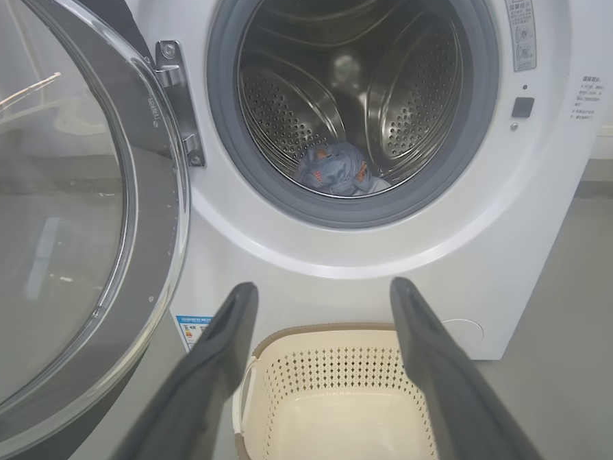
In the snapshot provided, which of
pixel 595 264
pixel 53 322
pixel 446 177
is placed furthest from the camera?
pixel 595 264

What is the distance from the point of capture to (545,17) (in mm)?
295

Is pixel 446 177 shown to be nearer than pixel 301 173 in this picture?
Yes

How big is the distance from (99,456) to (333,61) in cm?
72.6

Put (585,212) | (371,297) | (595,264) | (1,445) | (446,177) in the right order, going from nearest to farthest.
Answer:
1. (1,445)
2. (446,177)
3. (371,297)
4. (595,264)
5. (585,212)

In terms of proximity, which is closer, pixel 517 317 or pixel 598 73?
pixel 598 73

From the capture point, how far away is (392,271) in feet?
1.501

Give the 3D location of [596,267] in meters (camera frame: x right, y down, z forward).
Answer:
(0.716, 0.092, 0.758)

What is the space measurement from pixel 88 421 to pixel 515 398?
0.563 m

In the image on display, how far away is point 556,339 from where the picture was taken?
0.585 m

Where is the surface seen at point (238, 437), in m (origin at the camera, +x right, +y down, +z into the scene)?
(-0.072, 0.223, 0.363)

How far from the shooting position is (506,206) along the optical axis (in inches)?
15.32

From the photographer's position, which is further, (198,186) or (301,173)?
(301,173)

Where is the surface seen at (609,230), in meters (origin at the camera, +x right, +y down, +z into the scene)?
(0.889, 0.002, 0.892)

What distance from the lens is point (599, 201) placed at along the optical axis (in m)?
1.051

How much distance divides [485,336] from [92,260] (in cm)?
53.1

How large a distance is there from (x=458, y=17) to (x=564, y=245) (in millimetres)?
802

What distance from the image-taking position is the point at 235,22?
0.323 metres

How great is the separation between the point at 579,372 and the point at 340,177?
1.716 feet

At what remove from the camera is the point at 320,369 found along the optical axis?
52.0 cm

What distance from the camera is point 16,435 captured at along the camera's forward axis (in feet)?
0.523

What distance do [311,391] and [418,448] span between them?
0.573ft

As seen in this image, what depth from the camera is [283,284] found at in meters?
0.480
